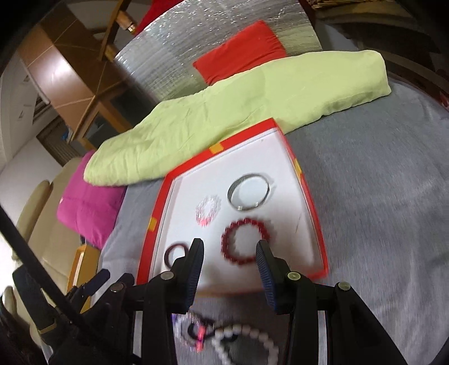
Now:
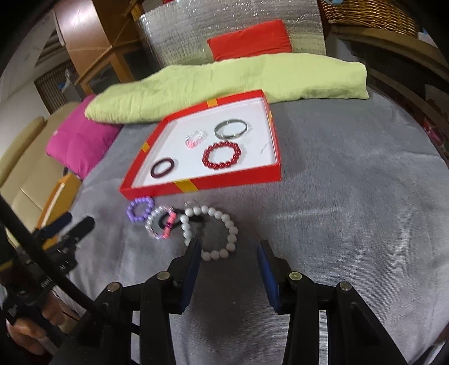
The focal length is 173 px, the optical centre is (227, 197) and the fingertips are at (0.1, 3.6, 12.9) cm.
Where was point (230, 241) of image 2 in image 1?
[270, 363]
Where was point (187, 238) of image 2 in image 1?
[223, 359]
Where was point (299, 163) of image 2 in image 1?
[348, 240]
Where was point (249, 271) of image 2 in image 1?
out of view
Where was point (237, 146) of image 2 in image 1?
[262, 224]
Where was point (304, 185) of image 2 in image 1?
[356, 280]
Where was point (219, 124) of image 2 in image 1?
[233, 185]
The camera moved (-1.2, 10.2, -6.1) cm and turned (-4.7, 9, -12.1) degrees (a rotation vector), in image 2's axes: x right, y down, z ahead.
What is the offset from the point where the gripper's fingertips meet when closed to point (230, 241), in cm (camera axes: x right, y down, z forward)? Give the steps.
Match in image 1: (270, 363)
Lens distortion: too large to triangulate
Estimated depth ≈ 17.7 cm
Right of the camera = (x - centre x) * depth / focal length = (230 - 227) * 17.7 / 173 = 0.3 cm
Down from the camera = (y - centre y) * depth / focal length = (241 - 197) * 17.7 / 173 = 4.5 cm
Offset = (right, down, depth) - fingertips = (0.3, 4.5, 17.7) - (0.1, 3.6, 12.9) = (0.2, 0.9, 4.8) cm
Would the fingertips close on that exact spot? no
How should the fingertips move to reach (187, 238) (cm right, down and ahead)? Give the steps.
Match in image 1: (223, 359)
Lens distortion: too large to triangulate
Estimated depth ≈ 18.8 cm
Right of the camera ≈ -4.5 cm
Down from the camera ≈ 4.6 cm
Offset = (right, down, depth) - fingertips = (-4.5, 4.6, 18.8) - (0.1, 3.6, 12.9) = (-4.6, 1.0, 5.9) cm
Would the fingertips close on that exact spot? no
